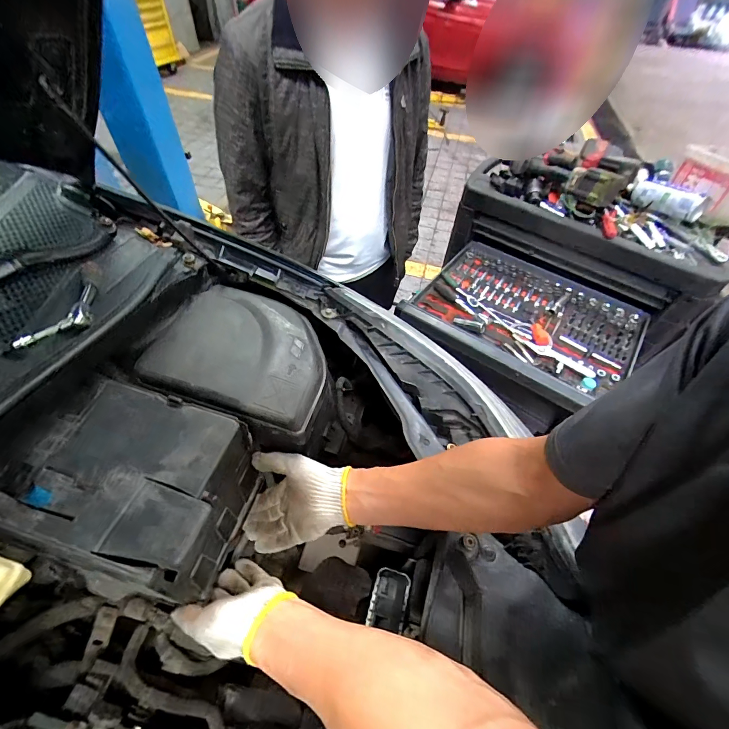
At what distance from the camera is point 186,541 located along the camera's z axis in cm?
35.0

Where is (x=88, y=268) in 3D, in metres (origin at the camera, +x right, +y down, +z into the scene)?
(-0.381, -0.132, 0.494)

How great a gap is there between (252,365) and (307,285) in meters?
0.185

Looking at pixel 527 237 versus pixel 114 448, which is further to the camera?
pixel 527 237

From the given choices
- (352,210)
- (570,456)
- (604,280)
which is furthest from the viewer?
(604,280)

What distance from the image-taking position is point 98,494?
38.6cm

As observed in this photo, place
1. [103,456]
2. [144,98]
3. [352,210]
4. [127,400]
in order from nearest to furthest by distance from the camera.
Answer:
[103,456], [127,400], [352,210], [144,98]

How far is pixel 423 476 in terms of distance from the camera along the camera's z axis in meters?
0.429

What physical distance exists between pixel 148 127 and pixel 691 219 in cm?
205.7

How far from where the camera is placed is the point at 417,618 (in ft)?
1.442

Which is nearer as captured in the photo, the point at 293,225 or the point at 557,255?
the point at 293,225

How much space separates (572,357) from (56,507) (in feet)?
3.222

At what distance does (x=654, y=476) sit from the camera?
257 mm

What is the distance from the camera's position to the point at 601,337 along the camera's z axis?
0.917m

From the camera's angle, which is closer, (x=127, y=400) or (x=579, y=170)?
(x=127, y=400)

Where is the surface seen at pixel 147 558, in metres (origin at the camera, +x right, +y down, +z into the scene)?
(-0.208, 0.186, 0.341)

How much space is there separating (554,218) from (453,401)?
0.674m

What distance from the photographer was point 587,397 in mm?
773

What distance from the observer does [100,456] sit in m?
0.413

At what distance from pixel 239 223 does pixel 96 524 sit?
0.684 metres

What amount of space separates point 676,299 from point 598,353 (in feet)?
0.728

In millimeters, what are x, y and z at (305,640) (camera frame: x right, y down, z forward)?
(-57, 271, 351)

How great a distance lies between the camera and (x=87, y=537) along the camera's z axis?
35.6 centimetres
